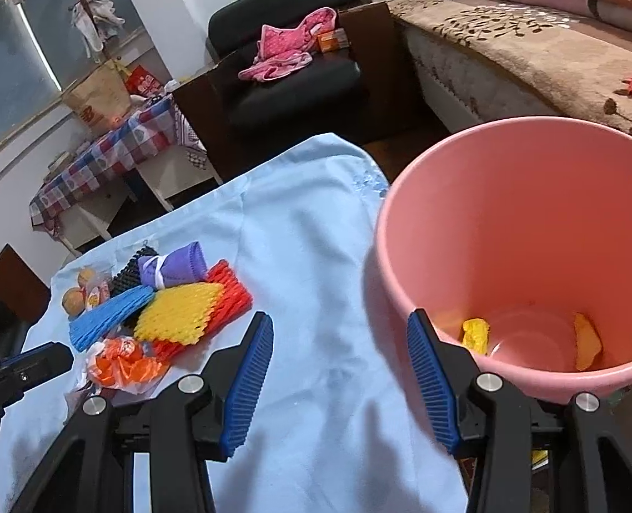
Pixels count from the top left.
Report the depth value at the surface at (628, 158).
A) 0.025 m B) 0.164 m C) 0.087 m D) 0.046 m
B
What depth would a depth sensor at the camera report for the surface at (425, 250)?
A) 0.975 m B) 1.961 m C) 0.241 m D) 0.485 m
C
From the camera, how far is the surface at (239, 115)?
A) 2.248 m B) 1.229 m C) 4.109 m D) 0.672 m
B
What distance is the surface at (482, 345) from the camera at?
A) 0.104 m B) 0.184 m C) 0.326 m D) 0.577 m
C
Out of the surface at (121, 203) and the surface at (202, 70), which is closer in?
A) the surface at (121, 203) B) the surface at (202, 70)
B
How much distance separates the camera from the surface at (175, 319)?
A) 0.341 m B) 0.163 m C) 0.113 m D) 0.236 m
D
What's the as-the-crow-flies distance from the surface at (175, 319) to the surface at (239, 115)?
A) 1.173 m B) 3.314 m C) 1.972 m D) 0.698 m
A
